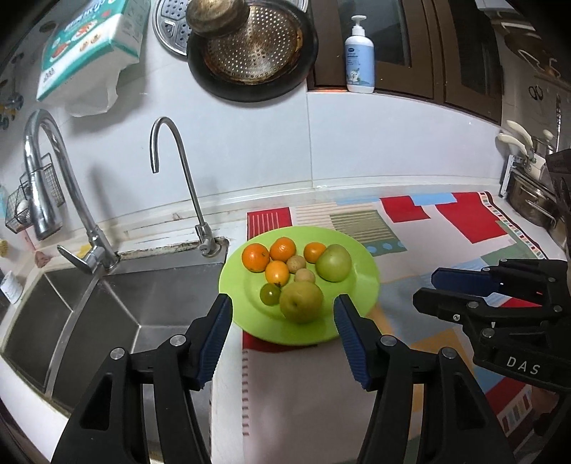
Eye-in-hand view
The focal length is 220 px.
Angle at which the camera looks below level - 35 deg
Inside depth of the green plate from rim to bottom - 1.4cm
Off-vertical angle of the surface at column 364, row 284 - 73 deg
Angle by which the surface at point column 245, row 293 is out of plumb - 70 deg
